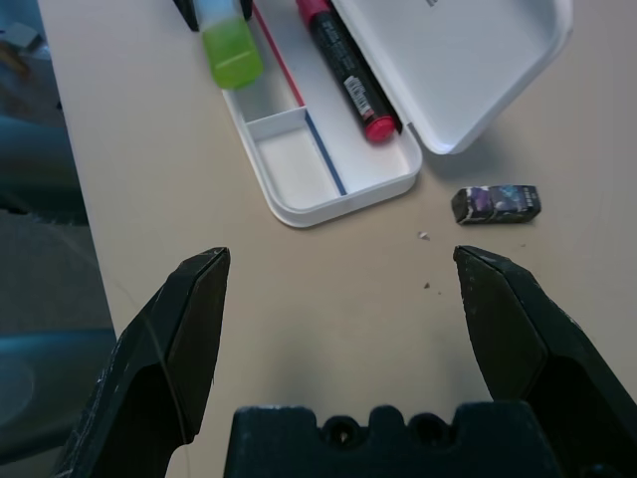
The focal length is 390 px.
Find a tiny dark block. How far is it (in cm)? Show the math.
Position in the image: (495, 204)
Opposite edges: (451, 205), (540, 203)
Apparent size = sqrt((540 - 451)**2 + (205 - 203)**2) = 89 px
Real size ~ 4.6 cm
Depth = focal length * real size / apparent size = 390 * 4.6 / 89 = 20.2 cm
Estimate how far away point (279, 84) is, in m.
0.246
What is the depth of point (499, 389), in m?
0.095
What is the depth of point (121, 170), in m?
0.218
